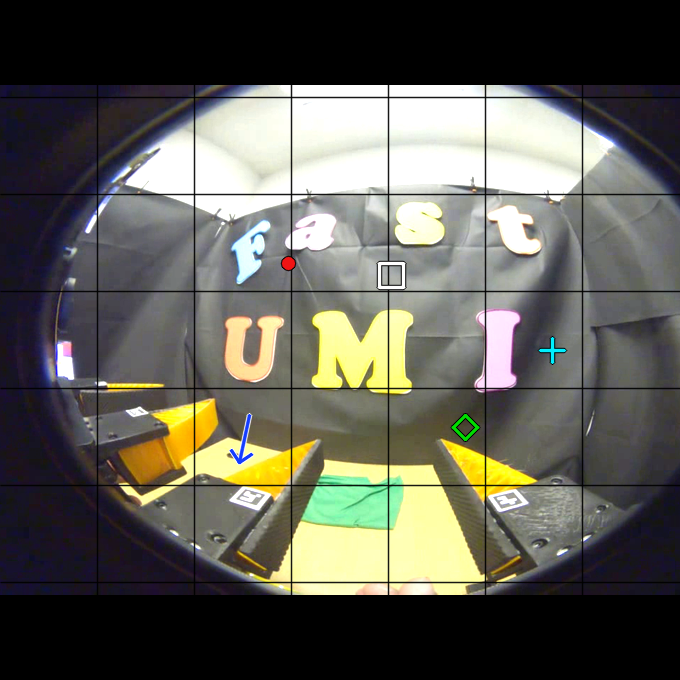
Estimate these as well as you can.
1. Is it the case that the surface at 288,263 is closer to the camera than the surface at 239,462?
No.
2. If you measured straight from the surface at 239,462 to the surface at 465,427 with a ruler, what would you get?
84.3 cm.
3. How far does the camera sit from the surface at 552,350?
53.0 cm.
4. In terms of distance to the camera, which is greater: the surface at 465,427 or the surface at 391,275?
The surface at 391,275.
